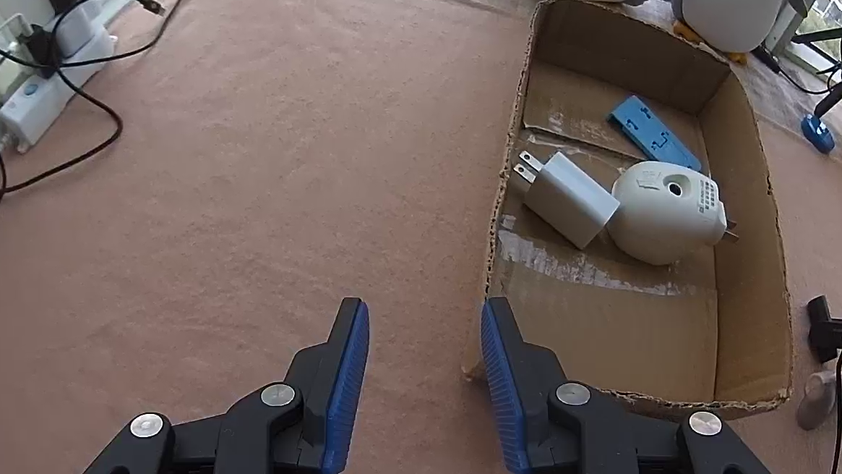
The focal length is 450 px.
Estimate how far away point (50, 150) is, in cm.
25.1
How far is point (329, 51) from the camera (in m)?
0.32
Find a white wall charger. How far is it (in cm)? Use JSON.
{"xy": [568, 197], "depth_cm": 22.6}
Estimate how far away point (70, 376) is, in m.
0.18
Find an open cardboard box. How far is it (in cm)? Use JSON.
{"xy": [748, 177], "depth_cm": 23.9}
